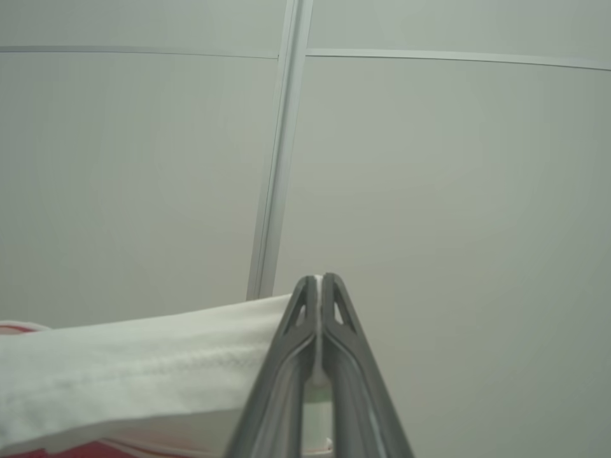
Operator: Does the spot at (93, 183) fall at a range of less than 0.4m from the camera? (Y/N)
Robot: N
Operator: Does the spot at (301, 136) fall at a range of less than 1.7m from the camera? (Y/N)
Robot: Y
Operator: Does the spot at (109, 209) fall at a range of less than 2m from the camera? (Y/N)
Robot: Y
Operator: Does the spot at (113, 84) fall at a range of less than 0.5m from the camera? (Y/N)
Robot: N
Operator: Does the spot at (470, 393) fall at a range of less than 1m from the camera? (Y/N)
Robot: Y
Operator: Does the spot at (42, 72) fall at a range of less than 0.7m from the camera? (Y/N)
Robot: N
